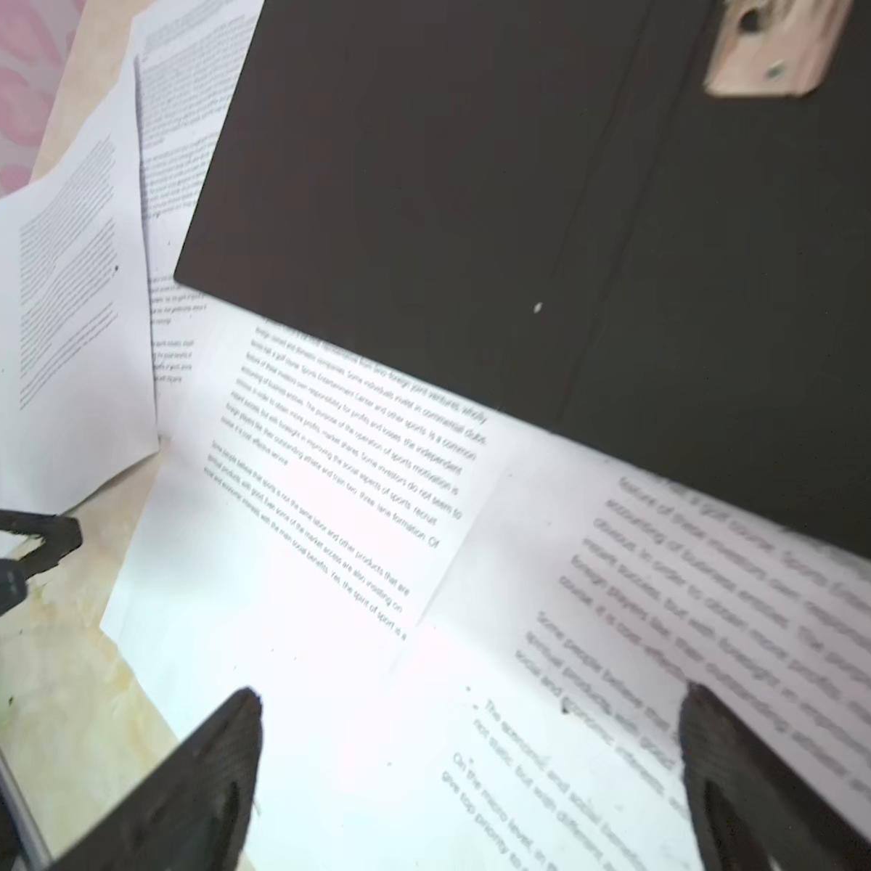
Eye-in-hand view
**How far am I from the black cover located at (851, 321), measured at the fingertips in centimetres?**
Roughly 12.2 centimeters

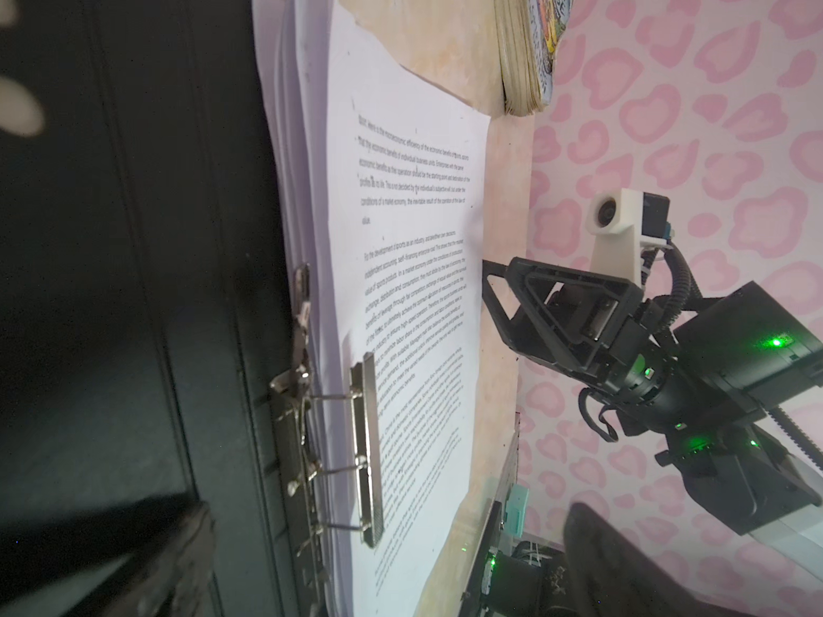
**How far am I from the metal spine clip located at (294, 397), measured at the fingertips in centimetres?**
Roughly 4.8 centimeters

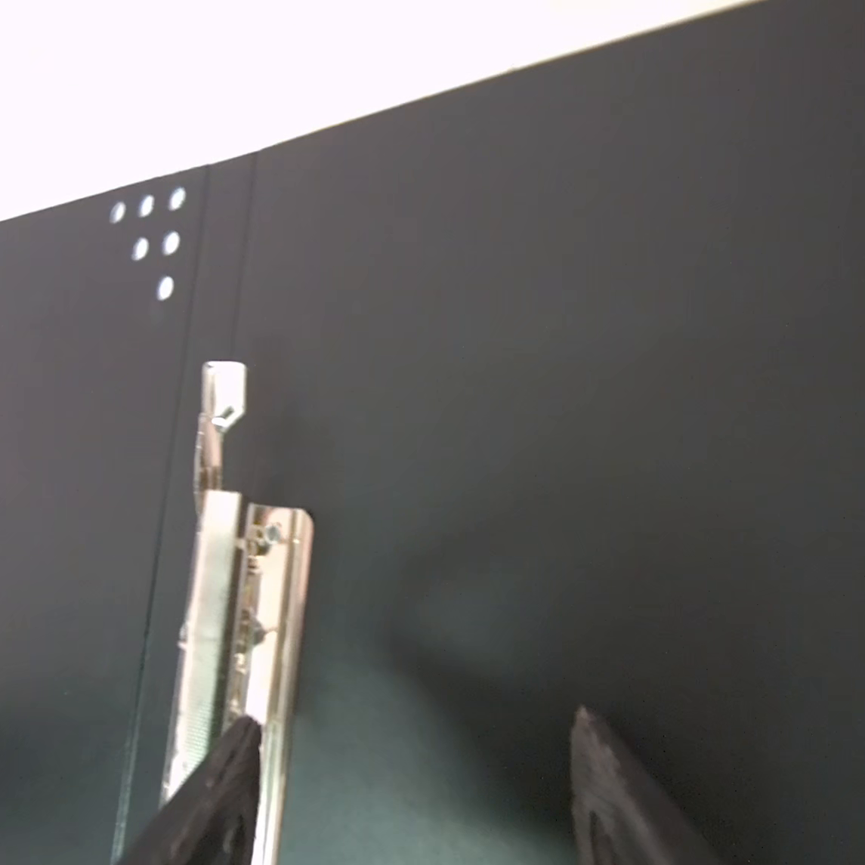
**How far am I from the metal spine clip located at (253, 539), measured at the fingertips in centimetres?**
Roughly 6.1 centimeters

